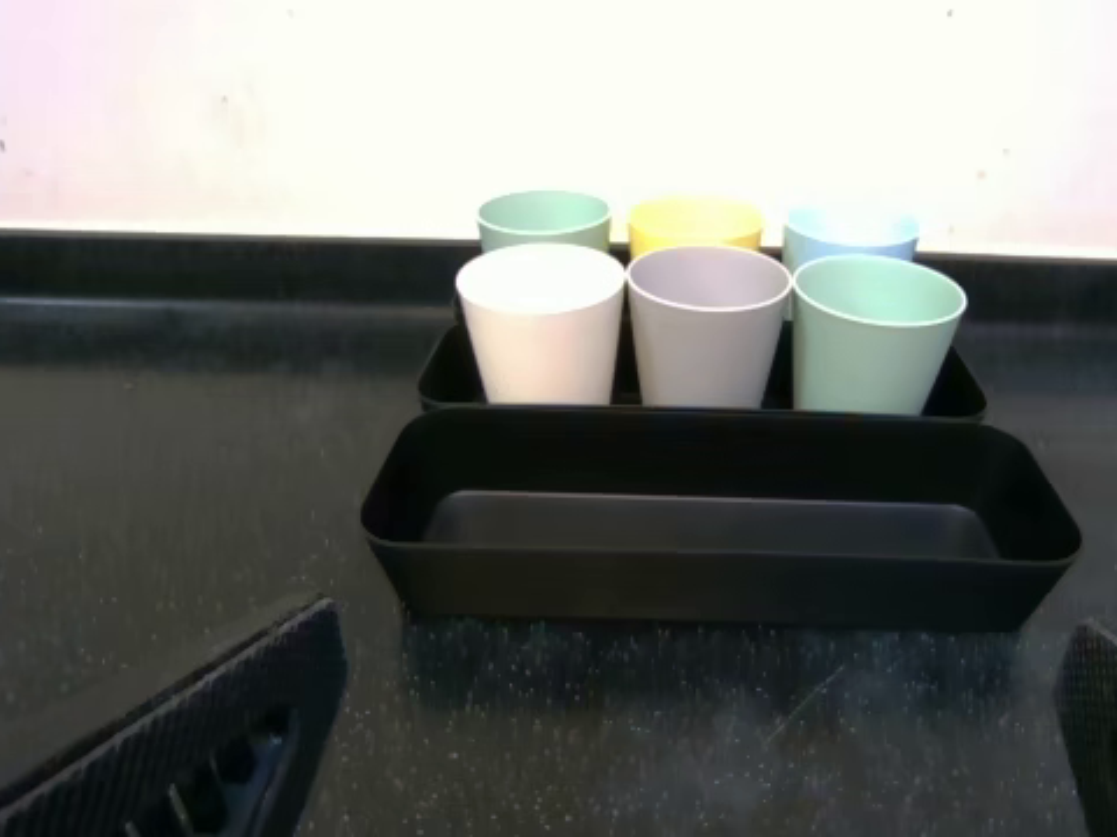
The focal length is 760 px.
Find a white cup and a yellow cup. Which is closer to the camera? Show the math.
White cup: pixel (541, 289), depth ≈ 36.0 cm
Yellow cup: pixel (673, 222), depth ≈ 45.6 cm
Depths: 36.0 < 45.6
Closer: white cup
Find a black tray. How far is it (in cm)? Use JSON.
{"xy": [555, 512], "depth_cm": 33.7}
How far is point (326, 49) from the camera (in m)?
0.459
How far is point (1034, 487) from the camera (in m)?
0.307
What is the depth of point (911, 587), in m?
0.267
